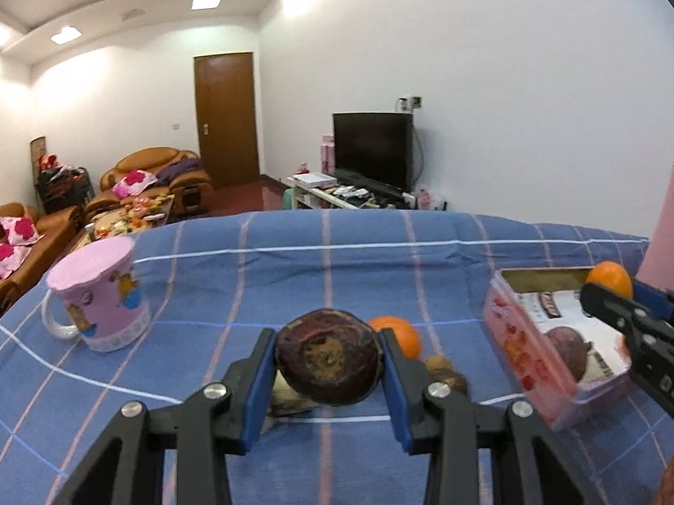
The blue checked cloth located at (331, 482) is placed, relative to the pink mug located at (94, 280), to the right in this shot.
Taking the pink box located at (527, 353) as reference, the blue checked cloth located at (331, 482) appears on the left side in the photo.
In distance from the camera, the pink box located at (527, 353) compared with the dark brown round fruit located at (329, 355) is farther.
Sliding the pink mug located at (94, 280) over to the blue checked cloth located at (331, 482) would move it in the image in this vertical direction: down.
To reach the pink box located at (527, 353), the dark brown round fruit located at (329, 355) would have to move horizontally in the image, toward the right.
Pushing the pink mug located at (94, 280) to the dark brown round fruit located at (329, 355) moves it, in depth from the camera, closer
